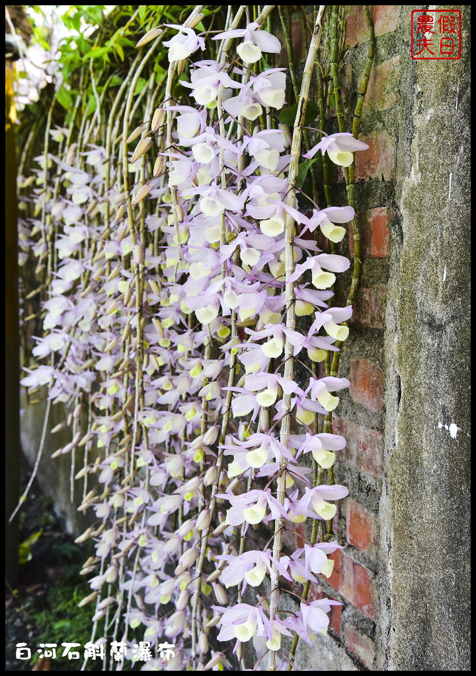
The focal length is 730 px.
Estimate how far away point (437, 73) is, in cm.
59.7
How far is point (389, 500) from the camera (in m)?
0.64
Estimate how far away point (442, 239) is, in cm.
60.7
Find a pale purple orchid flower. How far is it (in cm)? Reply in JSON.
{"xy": [250, 568], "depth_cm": 62.6}
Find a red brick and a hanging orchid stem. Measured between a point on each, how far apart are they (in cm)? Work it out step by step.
Red brick: pixel (358, 586), depth ≈ 69.2 cm
Hanging orchid stem: pixel (291, 298), depth ≈ 60.5 cm
Gap across the image ≈ 27.7 cm
Depth gap = 69.2 − 60.5 = 8.7 cm
Distance = √(gap across the image² + depth gap²) = √(27.7² + 8.7²) = 29.0 cm
